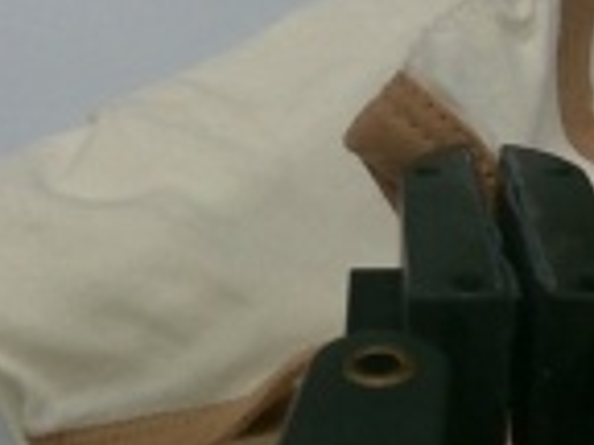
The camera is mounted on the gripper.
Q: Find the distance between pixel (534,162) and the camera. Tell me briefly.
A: About 10.6 cm from the camera.
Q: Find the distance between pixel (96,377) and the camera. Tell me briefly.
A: About 19.6 cm from the camera.
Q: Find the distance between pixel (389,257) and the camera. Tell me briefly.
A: About 21.7 cm from the camera.
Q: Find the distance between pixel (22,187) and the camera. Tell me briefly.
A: About 22.7 cm from the camera.
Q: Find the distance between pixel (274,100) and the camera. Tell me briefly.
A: About 24.9 cm from the camera.
